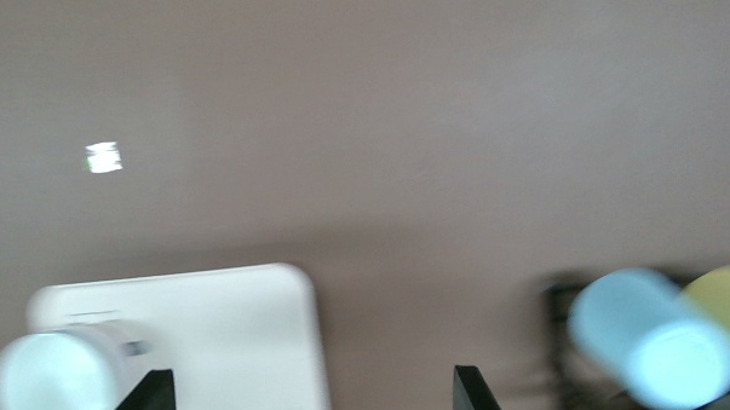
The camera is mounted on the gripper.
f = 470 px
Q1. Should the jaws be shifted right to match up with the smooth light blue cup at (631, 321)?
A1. Yep

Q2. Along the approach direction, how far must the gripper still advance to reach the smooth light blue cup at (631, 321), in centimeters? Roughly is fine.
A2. 15

